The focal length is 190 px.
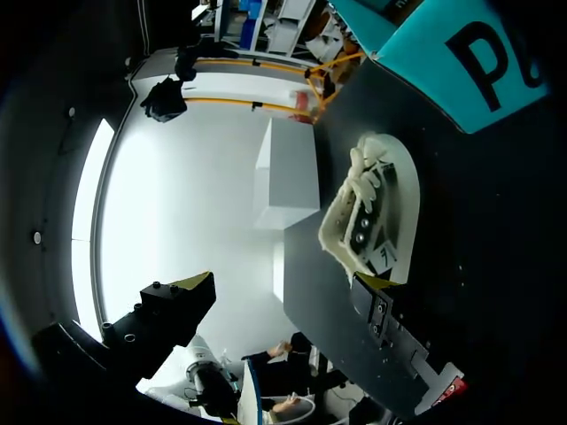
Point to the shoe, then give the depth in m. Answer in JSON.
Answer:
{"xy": [377, 208], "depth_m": 0.205}

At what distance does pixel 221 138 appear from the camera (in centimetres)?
176.3

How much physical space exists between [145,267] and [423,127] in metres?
2.021

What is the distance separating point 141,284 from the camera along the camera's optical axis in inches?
51.44

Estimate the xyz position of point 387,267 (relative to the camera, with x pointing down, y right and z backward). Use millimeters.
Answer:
(71, 126, -197)

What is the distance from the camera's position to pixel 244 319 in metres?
1.541

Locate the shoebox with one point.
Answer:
(469, 62)

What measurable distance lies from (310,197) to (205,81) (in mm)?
2143

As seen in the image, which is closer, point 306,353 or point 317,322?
point 317,322

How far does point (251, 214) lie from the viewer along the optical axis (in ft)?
5.648

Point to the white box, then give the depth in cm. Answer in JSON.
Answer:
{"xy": [292, 177], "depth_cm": 50.1}

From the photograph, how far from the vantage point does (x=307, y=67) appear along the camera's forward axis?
6.016ft

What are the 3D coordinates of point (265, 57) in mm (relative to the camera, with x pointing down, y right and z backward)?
(-1803, -226, -1646)

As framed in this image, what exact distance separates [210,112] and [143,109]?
38.04 inches

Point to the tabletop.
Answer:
(496,248)

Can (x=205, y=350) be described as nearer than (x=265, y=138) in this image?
Yes

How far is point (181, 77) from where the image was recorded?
1302mm

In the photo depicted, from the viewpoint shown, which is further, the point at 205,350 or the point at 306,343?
the point at 306,343

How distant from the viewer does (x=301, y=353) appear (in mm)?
1126

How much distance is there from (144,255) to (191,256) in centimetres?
50.6

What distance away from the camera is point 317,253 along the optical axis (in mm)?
496
